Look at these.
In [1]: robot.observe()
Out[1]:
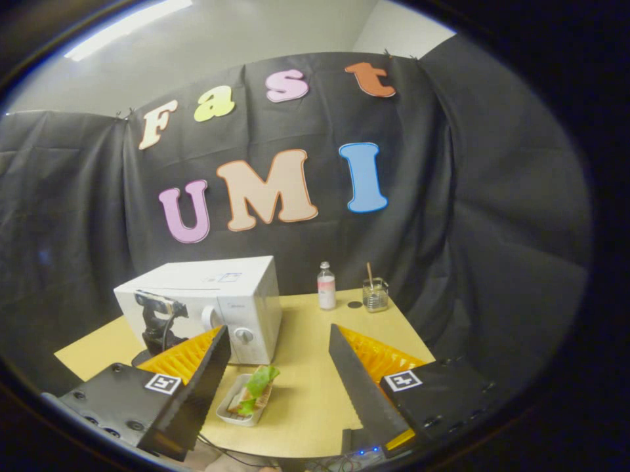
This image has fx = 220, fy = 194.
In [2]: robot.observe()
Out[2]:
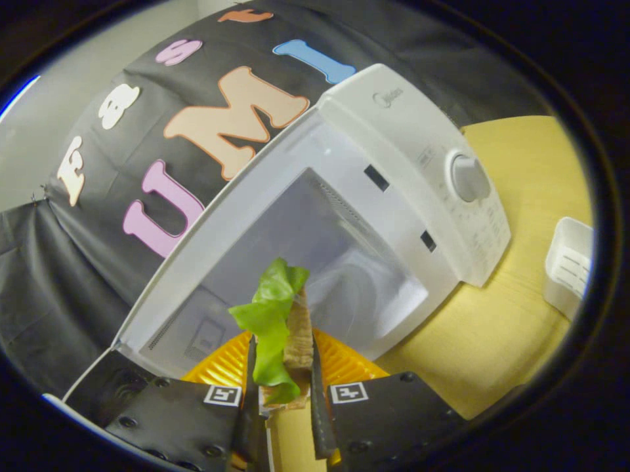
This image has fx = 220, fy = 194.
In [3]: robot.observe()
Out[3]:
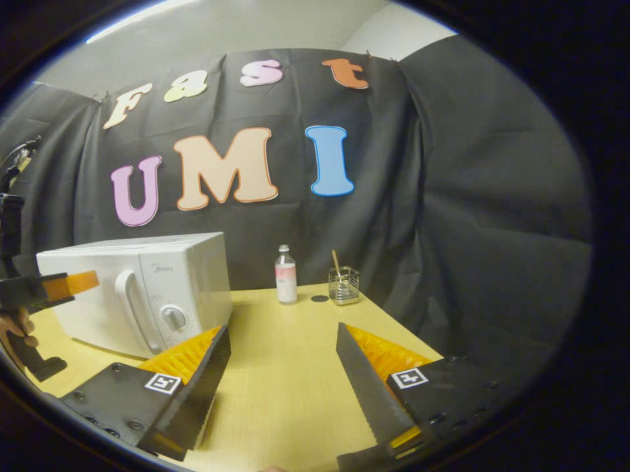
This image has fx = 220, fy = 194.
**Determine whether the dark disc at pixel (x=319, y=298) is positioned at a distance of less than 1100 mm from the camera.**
Yes

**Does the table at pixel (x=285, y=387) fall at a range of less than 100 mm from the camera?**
No

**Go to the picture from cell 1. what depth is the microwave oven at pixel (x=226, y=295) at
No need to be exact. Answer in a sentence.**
It's roughly 362 mm from the lens.

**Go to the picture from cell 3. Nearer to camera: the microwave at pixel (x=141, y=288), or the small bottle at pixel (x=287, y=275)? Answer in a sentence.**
The microwave sits closer.

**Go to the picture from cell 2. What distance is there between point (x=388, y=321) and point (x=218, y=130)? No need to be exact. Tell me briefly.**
Roughly 604 mm in a straight line.

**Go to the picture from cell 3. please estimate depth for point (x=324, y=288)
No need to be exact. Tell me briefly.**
About 696 mm.

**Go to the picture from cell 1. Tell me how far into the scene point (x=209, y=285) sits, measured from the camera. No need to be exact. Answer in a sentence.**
That's 412 mm.

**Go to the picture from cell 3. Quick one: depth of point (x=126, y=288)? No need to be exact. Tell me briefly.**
Close to 183 mm.

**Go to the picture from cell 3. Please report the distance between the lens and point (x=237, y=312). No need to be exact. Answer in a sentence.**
The camera is 504 mm from point (x=237, y=312).

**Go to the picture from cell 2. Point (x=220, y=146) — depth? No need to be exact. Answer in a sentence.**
Point (x=220, y=146) sits about 475 mm away.

